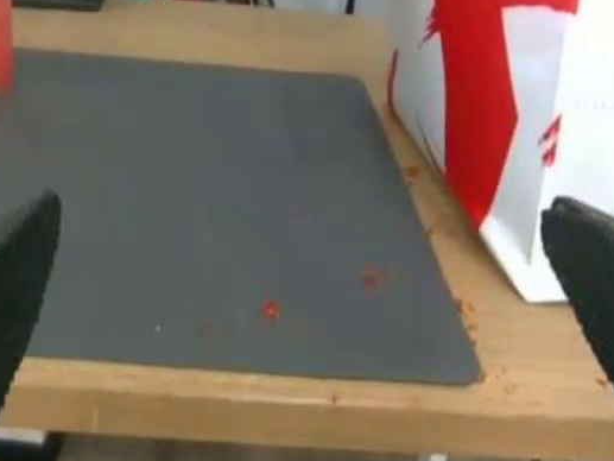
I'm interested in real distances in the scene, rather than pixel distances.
Can you estimate how far the point at (x=135, y=130) is from the point at (x=406, y=115)?
Answer: ~22.7 cm
Estimate the distance from the camera to the point at (x=308, y=297).
Answer: ~33.8 cm
Along the viewing direction, how far away is the point at (x=169, y=138)?
Answer: ~47.6 cm
what is distance of the point at (x=135, y=130) to the camera
Answer: ~47.9 cm
Is the point at (x=478, y=39) nearer to the point the photo was taken from than the point at (x=406, y=115)?
Answer: yes
Distance between the point at (x=308, y=297) and the point at (x=478, y=39) please
Answer: ~15.5 cm
How far away from the viewer does the point at (x=21, y=49) sit?
Answer: ~60.2 cm
